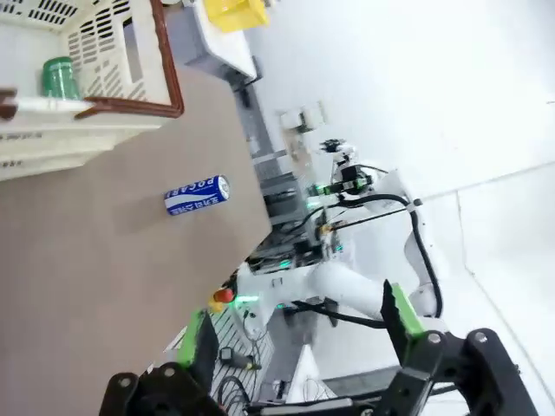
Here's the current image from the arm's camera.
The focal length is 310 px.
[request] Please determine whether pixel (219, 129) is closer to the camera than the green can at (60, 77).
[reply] no
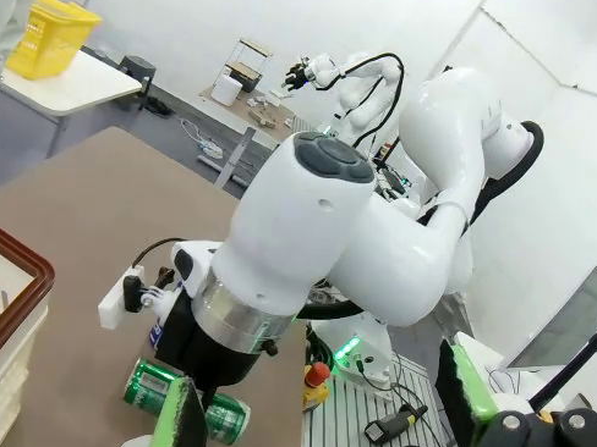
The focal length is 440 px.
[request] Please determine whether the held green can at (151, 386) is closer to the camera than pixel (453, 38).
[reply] yes
